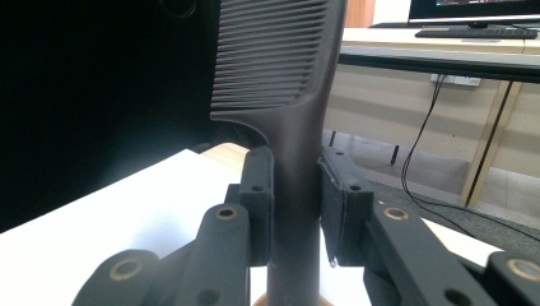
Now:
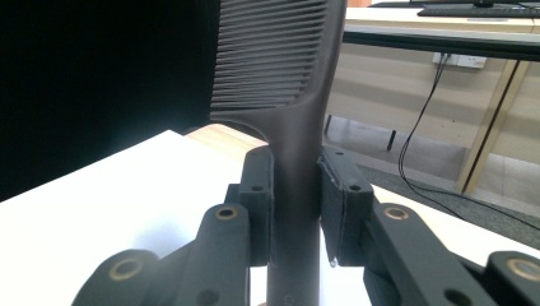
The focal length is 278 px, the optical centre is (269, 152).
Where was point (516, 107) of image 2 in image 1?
[513, 123]
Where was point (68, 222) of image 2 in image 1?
[103, 231]
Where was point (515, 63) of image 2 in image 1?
[508, 82]
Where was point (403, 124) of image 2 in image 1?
[404, 139]
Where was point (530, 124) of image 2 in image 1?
[527, 139]
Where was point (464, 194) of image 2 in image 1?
[467, 207]
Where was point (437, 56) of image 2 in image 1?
[434, 76]
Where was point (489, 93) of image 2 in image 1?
[486, 109]
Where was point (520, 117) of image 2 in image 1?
[517, 132]
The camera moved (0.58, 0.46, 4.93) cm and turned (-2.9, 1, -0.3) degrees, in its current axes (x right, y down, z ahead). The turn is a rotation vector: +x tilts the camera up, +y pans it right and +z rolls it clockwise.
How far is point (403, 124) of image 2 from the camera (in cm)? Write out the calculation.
Same point in image 1: (404, 139)
Lens distortion: small
With the camera's turn undone = (404, 139) rotated by (2.9, -1, 0.3) degrees = (399, 126)
Shift in x = 399 - 403 = -4 px, too small to triangulate
Estimated depth ≈ 132.2 cm
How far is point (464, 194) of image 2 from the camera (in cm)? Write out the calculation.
Same point in image 1: (467, 207)
Lens distortion: small
With the camera's turn undone = (467, 207) rotated by (2.9, -1, 0.3) degrees = (458, 193)
Shift in x = 458 - 464 = -6 px, too small to triangulate
Estimated depth ≈ 132.8 cm
